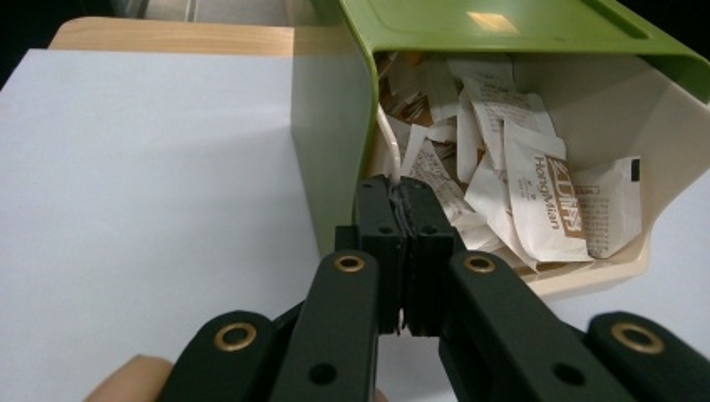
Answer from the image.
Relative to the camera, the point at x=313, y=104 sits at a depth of 17.8 cm.
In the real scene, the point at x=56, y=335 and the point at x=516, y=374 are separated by 19.3 cm, point to point.
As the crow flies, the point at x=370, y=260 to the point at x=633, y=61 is 16.1 cm.
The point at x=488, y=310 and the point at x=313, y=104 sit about 14.1 cm from each other.
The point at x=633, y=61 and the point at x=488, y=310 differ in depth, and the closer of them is the point at x=488, y=310.
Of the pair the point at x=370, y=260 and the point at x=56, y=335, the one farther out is the point at x=56, y=335.
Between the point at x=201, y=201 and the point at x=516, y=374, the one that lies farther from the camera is the point at x=201, y=201.
